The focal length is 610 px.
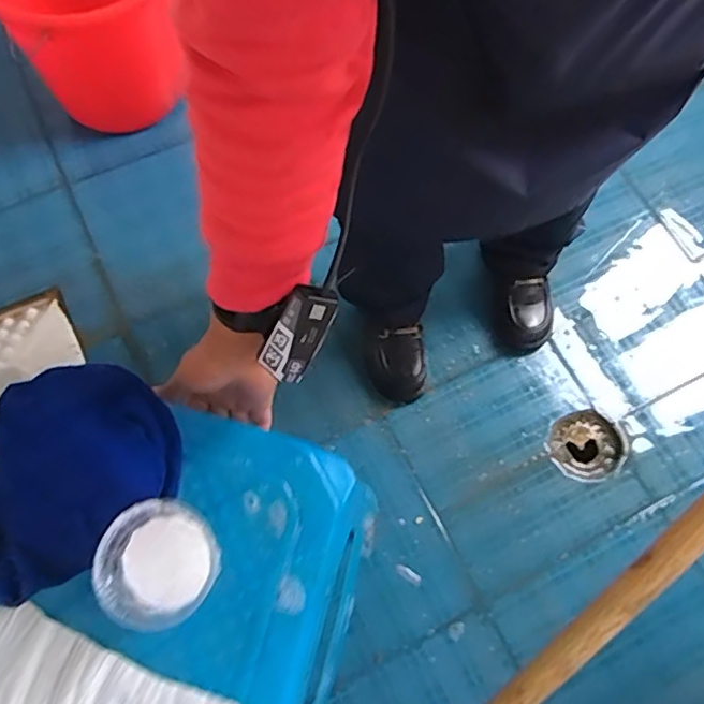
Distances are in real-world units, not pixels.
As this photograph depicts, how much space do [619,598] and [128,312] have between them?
79.9 centimetres

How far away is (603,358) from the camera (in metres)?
1.03

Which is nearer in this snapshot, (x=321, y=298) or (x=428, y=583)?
(x=321, y=298)

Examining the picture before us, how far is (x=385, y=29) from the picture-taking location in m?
0.33

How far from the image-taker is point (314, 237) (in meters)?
0.41

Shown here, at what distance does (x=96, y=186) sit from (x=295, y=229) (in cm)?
79.4

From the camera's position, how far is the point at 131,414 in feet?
1.47

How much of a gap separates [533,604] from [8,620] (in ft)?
2.23

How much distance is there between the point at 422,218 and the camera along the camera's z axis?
687mm

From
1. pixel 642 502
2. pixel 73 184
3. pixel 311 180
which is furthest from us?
pixel 73 184

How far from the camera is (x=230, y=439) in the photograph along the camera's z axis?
1.562ft

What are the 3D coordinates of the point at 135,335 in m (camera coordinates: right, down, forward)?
(-0.342, -0.027, 0.956)

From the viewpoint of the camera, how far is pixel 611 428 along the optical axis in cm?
95.8

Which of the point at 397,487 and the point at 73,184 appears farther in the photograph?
the point at 73,184

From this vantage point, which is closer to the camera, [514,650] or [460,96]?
[460,96]

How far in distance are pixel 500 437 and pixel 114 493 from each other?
66.1cm

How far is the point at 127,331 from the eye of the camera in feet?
3.15

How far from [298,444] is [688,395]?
76.8cm

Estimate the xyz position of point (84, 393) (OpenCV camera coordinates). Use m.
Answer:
(-0.199, 0.030, 0.448)

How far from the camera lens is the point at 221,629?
0.42 metres

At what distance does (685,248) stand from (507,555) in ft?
2.08

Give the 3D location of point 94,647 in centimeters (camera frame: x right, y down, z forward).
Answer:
(-17.2, 19.8, 40.7)

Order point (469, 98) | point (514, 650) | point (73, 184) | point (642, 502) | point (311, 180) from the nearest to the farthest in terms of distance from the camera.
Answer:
point (311, 180) → point (469, 98) → point (514, 650) → point (642, 502) → point (73, 184)
